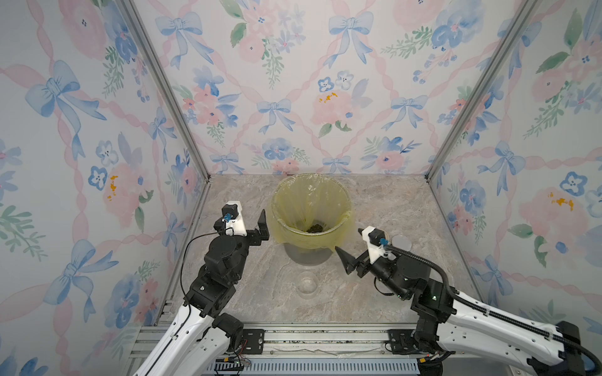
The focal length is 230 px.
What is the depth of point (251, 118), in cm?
102.4
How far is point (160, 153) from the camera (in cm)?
89.1
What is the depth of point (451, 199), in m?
1.10
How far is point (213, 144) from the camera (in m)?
1.12
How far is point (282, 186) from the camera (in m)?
0.82
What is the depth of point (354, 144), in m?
1.14
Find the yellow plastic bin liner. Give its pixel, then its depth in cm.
(319, 205), 89.6 cm
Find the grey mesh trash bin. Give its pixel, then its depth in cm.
(308, 256), 95.1 cm
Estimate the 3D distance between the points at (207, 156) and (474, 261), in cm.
128.7
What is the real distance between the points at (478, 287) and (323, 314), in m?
0.64
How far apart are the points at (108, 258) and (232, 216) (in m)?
0.40
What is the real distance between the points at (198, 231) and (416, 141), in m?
1.09
